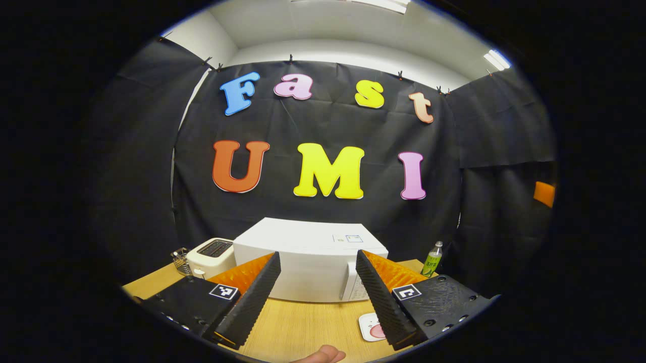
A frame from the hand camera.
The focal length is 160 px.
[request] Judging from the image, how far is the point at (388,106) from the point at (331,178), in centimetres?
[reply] My estimate is 61.1 cm.
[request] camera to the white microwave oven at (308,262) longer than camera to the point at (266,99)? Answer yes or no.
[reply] no
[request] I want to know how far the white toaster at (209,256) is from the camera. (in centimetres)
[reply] I'd estimate 34.0 cm.
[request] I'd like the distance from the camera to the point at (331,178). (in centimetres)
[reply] It's roughly 77.0 cm from the lens.
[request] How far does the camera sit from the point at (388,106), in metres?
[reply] Depth: 0.803 m.
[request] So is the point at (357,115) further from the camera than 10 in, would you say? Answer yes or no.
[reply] yes
